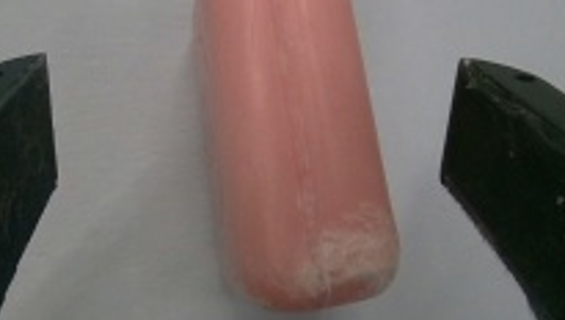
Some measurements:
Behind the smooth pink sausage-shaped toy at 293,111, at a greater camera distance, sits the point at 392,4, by 68 millimeters.
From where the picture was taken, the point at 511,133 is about 95 millimeters away.
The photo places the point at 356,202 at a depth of 109 millimeters.
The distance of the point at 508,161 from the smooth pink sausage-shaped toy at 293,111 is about 36 millimeters.
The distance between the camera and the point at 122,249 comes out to 152 millimeters.
